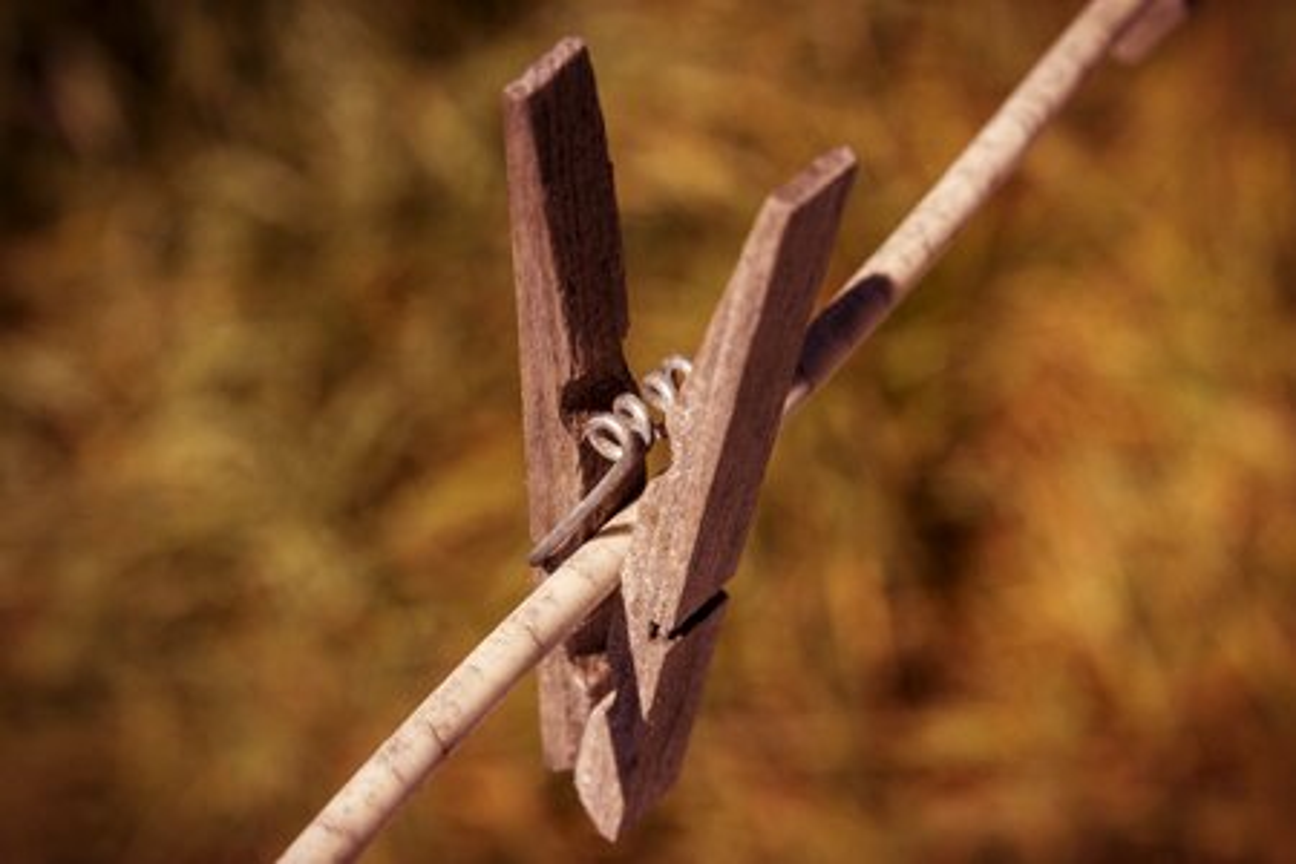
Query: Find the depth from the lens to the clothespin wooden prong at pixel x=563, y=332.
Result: Its depth is about 19.1 cm.
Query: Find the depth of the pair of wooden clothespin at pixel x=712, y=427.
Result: Its depth is about 18.3 cm.
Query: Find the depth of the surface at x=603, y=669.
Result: Its depth is about 21.9 cm.
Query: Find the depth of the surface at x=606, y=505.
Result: Its depth is about 20.3 cm.
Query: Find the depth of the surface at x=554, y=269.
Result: Its depth is about 18.4 cm.
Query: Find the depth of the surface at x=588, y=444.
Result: Its depth is about 20.2 cm.
